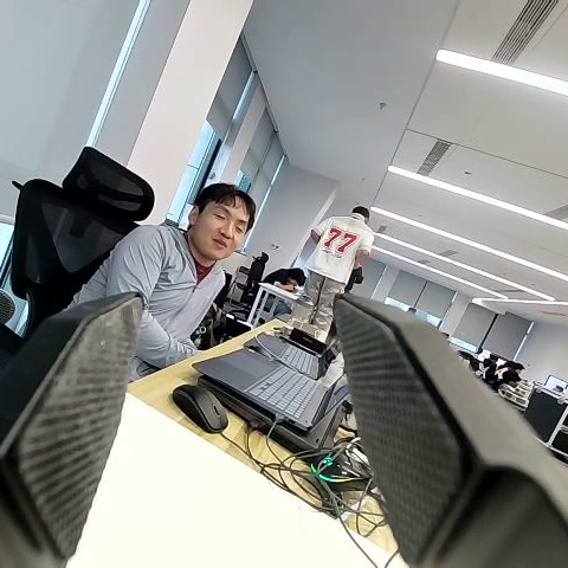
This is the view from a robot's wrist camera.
How much does the mouse located at (200,405) measure along its longest side?
Probably 4.0 inches.
Width of the mouse located at (200,405) greater than 5 inches? Write 1 for yes and 0 for no.
0
How far away does the laptop located at (271,385) sit from the point where this was shot?
30.7 inches or so.
